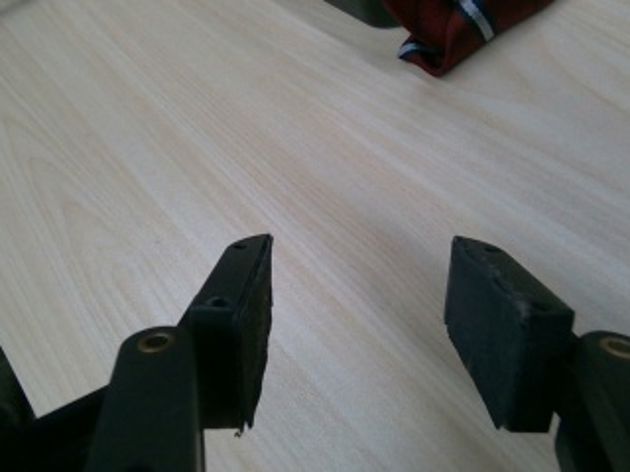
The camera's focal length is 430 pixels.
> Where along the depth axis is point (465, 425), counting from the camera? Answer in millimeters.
Depth: 137 millimeters.
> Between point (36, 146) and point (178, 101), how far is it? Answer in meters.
It comes to 0.094 meters.
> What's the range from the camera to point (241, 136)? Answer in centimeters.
19.5 centimeters, roughly.
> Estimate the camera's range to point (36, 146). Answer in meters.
0.240 meters.
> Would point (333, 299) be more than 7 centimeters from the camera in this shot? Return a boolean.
true
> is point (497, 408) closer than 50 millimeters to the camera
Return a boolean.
false
